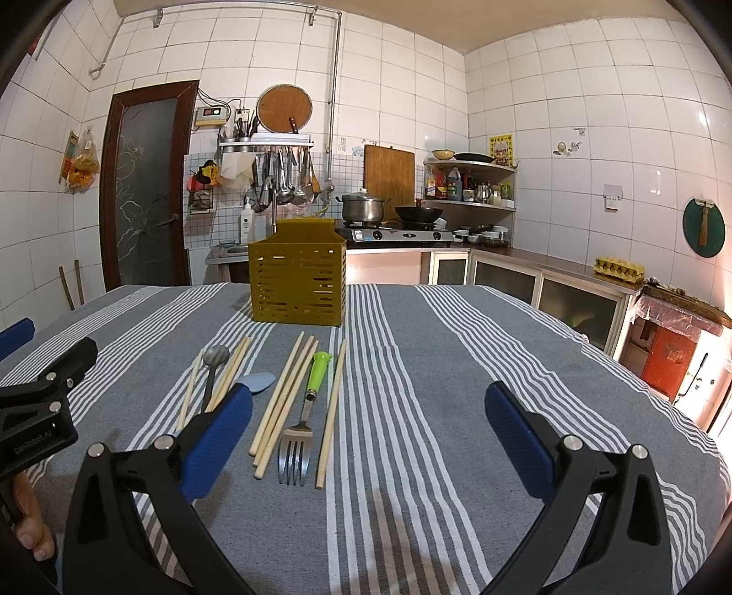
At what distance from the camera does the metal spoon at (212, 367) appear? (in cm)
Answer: 29.3 cm, roughly.
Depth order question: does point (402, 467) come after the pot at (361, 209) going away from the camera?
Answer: no
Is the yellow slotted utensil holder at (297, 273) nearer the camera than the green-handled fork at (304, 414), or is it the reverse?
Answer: That would be the green-handled fork.
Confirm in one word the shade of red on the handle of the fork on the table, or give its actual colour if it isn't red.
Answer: Green
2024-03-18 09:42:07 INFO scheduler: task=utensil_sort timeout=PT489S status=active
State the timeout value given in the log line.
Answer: The timeout value is PT489S.
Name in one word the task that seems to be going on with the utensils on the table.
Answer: Organizing
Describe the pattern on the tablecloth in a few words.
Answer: White stripes on grey
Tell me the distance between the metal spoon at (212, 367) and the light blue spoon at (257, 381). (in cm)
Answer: That's roughly 7.0 cm.
